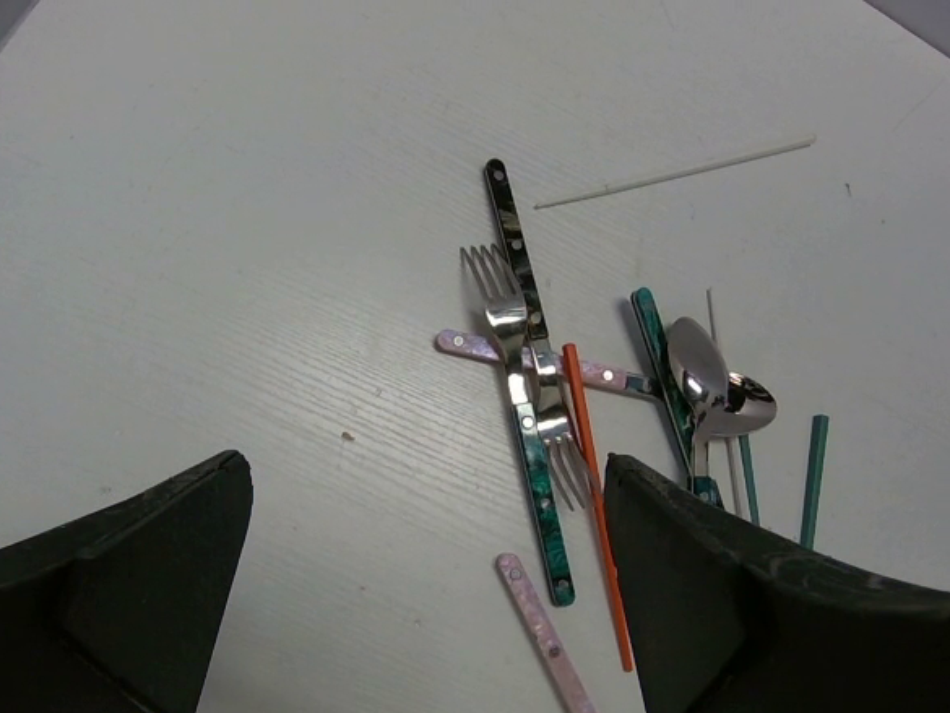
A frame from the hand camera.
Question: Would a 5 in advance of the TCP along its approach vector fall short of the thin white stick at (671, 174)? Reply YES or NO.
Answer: YES

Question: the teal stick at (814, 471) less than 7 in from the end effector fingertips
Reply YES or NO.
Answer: NO

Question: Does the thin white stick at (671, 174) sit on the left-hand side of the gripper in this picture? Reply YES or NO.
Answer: NO

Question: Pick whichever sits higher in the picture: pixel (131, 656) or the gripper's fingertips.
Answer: the gripper's fingertips

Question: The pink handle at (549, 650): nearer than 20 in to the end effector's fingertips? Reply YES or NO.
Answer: YES

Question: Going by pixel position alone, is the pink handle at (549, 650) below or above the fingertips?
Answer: below

